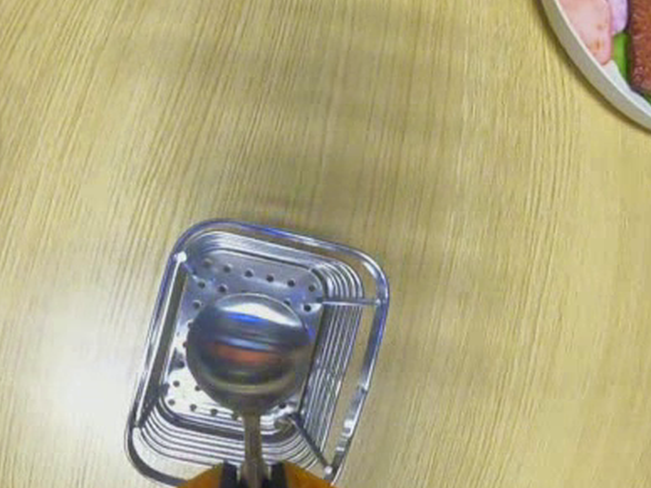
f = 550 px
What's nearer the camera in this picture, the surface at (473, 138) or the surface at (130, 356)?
the surface at (130, 356)
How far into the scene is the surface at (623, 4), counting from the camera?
308 millimeters
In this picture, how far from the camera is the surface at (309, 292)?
257 millimeters
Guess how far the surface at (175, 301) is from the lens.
249 millimeters
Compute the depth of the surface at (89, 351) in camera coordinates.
242 millimeters
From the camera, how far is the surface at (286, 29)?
282 millimeters
